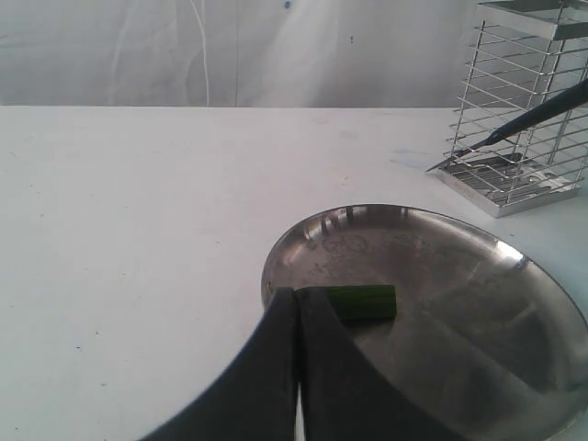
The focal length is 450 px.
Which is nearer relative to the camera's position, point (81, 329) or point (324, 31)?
point (81, 329)

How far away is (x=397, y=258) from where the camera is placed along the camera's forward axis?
0.415 m

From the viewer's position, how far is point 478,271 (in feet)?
1.351

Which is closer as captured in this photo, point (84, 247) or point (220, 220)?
point (84, 247)

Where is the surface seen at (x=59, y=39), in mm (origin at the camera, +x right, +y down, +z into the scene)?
(-318, -220, 625)

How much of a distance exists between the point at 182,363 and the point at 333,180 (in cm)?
31.0

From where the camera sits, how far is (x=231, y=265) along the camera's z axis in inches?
15.28

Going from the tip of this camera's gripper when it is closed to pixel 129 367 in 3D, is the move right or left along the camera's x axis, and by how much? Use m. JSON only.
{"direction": "left", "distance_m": 0.106}

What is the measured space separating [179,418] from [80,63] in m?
0.688

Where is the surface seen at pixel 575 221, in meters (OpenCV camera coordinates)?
(0.328, 0.025, 0.529)

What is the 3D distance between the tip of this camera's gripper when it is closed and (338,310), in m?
0.229

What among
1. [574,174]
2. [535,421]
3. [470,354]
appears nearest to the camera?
[535,421]

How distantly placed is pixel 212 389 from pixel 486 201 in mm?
515

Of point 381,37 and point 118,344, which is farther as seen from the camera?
point 381,37

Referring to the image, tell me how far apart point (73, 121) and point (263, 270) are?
40.9cm

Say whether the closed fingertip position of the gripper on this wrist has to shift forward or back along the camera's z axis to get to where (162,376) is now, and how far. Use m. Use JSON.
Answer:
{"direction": "forward", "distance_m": 0.170}

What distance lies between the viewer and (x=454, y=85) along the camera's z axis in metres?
0.802

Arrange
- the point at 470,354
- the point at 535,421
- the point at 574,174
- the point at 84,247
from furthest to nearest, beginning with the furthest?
1. the point at 574,174
2. the point at 84,247
3. the point at 470,354
4. the point at 535,421

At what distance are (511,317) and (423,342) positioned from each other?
0.085m

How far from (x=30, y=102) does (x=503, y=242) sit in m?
0.653

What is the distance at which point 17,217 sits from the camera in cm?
42.0

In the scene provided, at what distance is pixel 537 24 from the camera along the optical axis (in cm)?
41.6

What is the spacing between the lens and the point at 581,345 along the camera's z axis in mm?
344

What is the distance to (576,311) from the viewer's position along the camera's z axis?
1.216ft

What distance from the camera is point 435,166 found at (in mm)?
600

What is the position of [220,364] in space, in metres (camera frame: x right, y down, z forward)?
(-0.048, 0.109, 0.301)

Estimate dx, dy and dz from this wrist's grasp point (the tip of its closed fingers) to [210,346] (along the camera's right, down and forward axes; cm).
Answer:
(-5.8, 6.9, 19.3)
